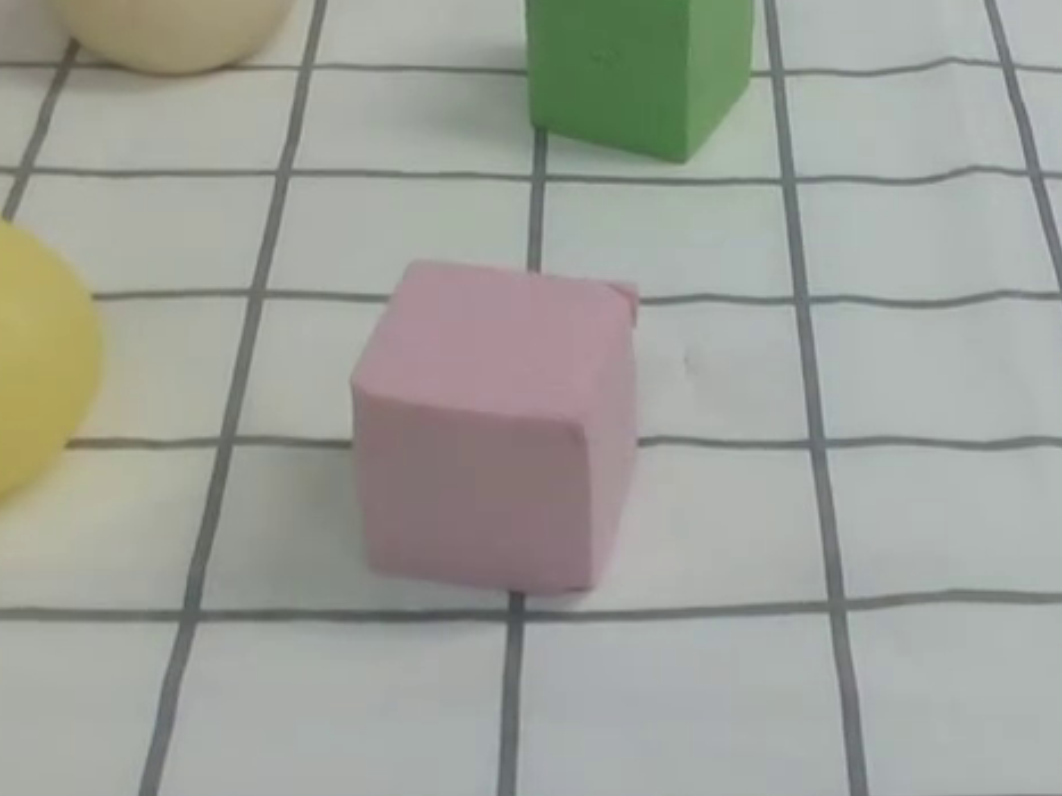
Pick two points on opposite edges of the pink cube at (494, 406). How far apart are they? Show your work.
Real span ≈ 4.6 cm
Opposite edges: (477, 584), (508, 272)
Span in pixels = √((508 - 477)² + (584 - 272)²) = 314 px
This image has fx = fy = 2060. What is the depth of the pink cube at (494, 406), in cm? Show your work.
Distance = focal length × real span / span in pixels = 2060 × 4.6 / 314 = 30.2 cm
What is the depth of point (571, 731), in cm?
28.6
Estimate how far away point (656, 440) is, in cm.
33.3
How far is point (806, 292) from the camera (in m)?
0.363
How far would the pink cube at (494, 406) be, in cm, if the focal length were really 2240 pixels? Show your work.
Distance = focal length × real span / span in pixels = 2240 × 4.6 / 314 = 32.8 cm
